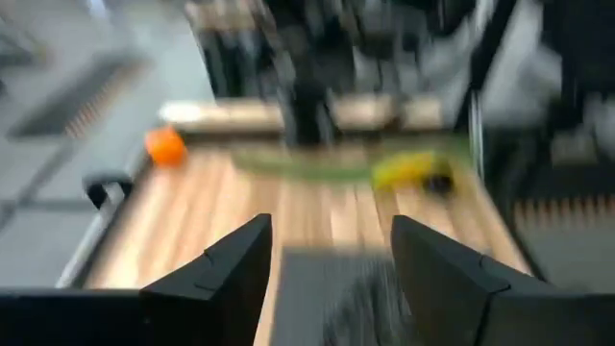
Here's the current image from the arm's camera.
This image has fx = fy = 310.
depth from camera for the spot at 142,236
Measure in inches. 22.4 in.
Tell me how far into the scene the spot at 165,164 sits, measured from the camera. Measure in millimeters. Its depth is about 709 mm.
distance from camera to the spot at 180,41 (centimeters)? About 344.7 cm from the camera.
